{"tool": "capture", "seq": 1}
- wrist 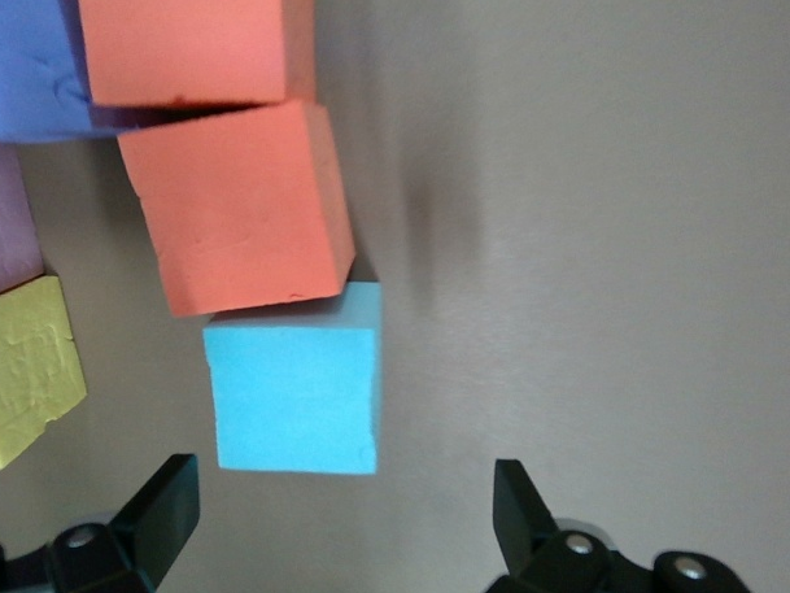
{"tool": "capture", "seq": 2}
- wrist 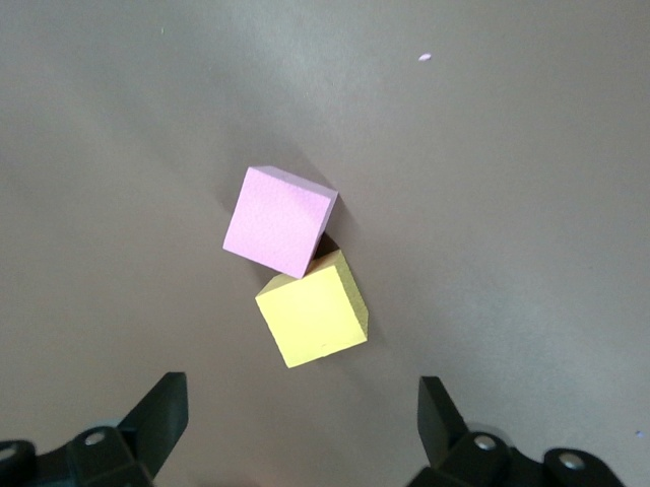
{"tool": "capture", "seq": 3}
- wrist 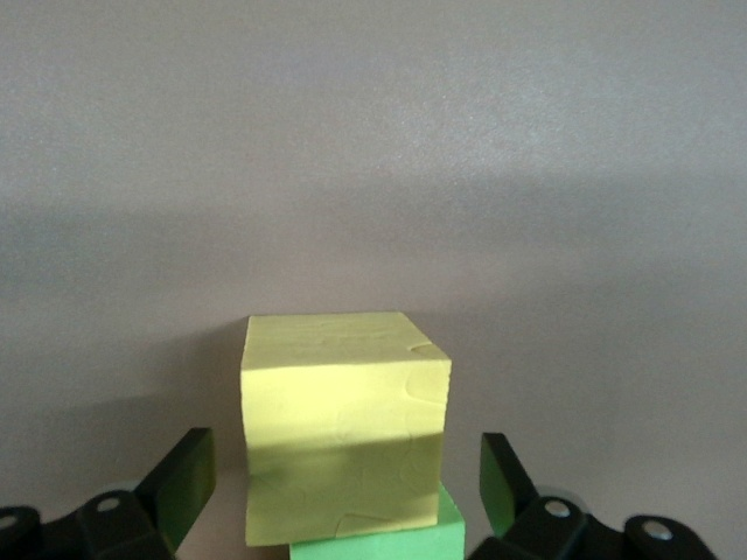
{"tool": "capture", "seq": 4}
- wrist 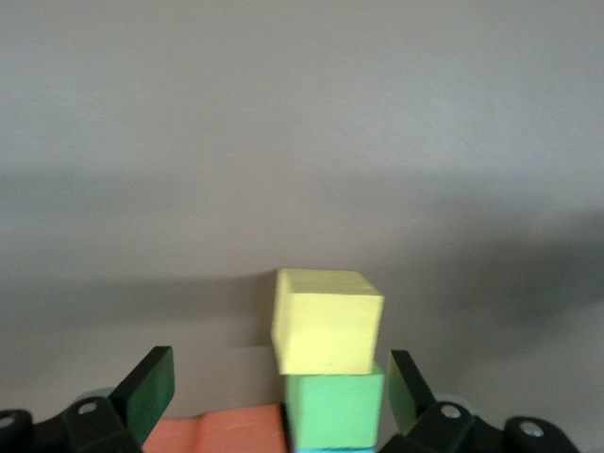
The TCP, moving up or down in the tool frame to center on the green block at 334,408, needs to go 2 inches down.
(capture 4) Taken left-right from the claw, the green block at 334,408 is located 1 inch to the right.
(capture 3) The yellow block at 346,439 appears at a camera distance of 5 inches.
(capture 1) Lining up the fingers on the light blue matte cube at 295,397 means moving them 1 inch to the left and 1 inch up.
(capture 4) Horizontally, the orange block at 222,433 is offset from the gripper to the left.
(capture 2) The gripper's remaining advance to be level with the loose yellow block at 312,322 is 5 inches.
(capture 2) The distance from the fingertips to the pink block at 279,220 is 5 inches.
